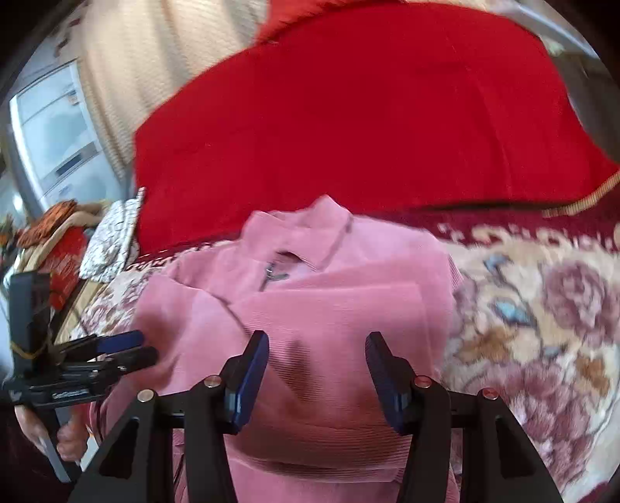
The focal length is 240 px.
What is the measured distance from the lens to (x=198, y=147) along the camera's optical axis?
1.662 feet

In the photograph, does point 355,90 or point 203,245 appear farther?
point 203,245

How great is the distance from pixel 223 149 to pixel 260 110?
12.6 centimetres

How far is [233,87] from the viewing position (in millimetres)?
436

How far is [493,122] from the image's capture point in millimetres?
256

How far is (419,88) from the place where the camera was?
0.30 meters

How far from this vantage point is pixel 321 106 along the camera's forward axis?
37.6 cm

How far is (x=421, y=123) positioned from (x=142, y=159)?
2.900ft

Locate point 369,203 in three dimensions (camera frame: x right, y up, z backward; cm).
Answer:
(9.1, 11.4, -37.6)

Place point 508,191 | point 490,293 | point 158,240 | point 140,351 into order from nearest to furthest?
point 140,351, point 490,293, point 508,191, point 158,240

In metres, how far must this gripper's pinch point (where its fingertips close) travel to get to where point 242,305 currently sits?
0.07

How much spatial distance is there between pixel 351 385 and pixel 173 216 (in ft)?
2.15

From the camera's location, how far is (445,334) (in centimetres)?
12.6

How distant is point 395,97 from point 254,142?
30.2cm

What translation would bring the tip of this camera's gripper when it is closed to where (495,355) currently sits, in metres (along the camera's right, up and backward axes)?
(0.141, -0.029, -0.008)

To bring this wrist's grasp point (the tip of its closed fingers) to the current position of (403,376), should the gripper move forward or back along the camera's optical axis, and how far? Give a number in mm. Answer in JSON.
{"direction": "back", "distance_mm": 58}

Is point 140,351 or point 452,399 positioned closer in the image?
point 452,399

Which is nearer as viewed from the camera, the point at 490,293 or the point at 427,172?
the point at 490,293

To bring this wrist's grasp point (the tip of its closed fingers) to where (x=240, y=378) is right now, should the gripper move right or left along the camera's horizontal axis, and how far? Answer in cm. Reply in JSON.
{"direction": "left", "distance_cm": 2.6}

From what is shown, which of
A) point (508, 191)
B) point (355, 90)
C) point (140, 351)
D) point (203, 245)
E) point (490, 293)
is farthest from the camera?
point (203, 245)

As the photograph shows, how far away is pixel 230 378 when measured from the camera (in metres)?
0.07

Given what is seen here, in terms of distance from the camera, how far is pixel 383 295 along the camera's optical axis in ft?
0.46

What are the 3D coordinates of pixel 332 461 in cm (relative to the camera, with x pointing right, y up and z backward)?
(0.8, -8.4, -8.1)

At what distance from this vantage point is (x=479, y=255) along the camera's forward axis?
0.727ft

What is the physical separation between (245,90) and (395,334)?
1.958 feet

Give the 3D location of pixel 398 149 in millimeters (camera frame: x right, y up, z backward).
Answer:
(140, 203, -339)

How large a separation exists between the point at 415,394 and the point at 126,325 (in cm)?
46.7
